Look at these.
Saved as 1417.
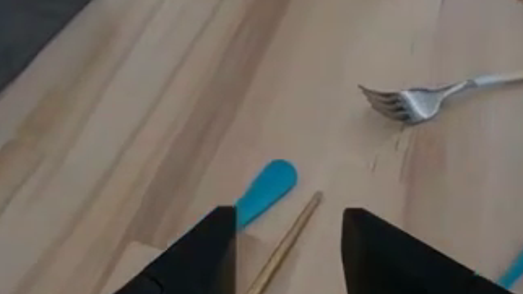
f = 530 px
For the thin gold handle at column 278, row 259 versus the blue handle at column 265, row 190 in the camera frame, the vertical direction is down.
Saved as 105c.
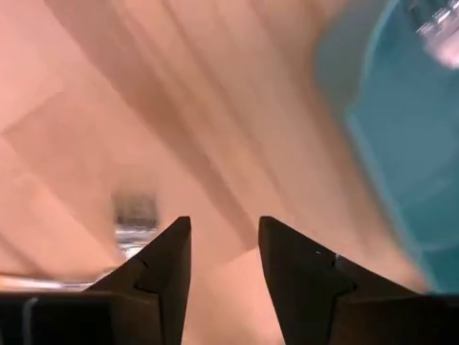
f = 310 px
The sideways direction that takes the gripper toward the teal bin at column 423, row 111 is right.
